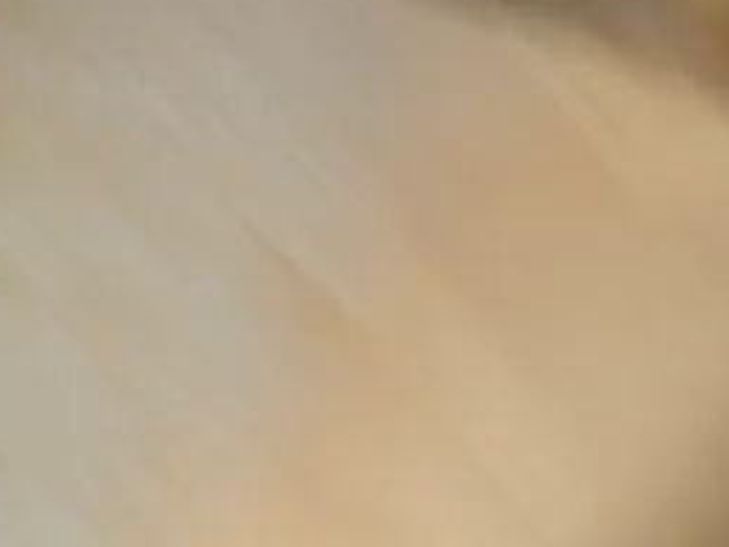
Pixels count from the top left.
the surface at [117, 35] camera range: 44 cm
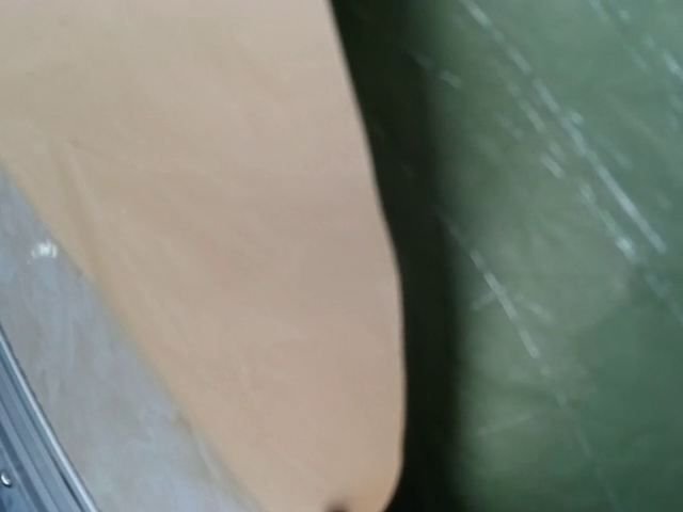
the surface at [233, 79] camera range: 9 cm
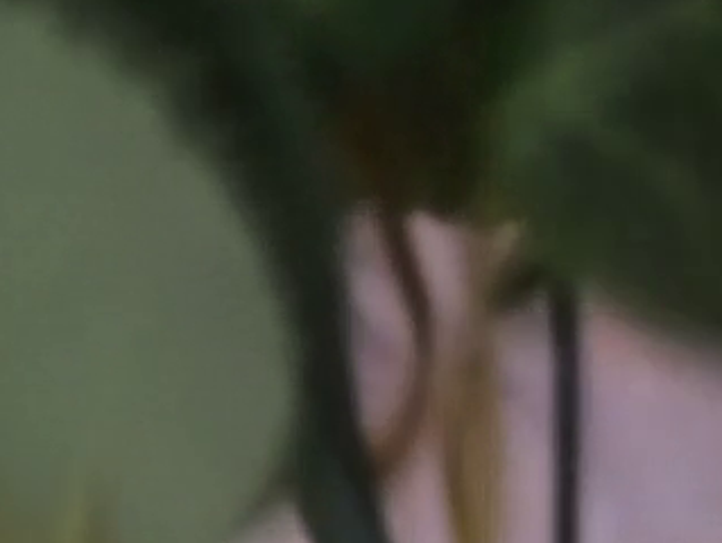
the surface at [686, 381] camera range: 11 cm
